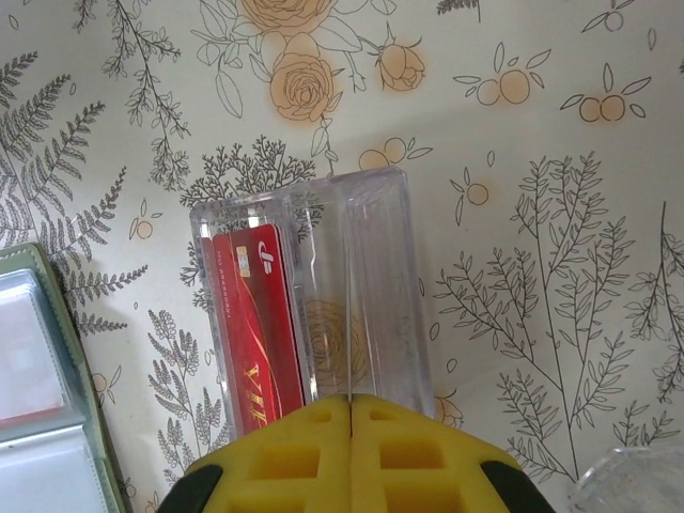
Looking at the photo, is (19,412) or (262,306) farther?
(19,412)

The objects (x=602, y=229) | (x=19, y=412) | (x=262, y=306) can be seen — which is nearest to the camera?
(x=262, y=306)

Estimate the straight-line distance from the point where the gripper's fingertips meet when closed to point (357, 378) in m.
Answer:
0.072

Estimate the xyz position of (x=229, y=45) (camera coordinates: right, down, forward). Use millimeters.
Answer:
(-47, -86, 170)

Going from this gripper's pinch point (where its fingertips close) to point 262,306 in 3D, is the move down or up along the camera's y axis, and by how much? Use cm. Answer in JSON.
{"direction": "up", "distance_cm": 1.9}

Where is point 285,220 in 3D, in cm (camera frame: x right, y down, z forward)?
(-1.8, -1.1, 12.7)

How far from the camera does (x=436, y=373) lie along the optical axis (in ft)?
0.559

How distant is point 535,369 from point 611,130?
9.6cm

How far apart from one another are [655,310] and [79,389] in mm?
242

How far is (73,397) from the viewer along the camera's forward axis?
0.588ft

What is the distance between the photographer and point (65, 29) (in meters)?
0.177

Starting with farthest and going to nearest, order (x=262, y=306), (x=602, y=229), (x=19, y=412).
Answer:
(x=19, y=412)
(x=602, y=229)
(x=262, y=306)

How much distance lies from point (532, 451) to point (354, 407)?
0.125m

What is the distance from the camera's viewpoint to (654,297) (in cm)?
15.9

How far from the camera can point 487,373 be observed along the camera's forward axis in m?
0.168

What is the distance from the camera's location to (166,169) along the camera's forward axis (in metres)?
0.177

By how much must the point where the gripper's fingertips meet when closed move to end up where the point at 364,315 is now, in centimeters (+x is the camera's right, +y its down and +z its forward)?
(0.7, -1.2, 7.0)

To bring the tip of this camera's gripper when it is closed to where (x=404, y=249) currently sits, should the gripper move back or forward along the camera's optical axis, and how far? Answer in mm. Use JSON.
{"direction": "forward", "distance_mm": 73}

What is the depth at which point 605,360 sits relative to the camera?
0.163 metres

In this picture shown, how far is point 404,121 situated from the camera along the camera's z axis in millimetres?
164

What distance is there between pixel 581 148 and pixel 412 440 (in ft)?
0.454

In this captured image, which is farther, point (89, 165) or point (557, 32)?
point (89, 165)

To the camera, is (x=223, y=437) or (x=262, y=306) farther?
(x=223, y=437)

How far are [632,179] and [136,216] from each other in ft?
0.659

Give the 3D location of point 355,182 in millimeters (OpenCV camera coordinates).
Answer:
(4, -29, 161)

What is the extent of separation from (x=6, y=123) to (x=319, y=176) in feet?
0.467

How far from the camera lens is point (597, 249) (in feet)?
0.525
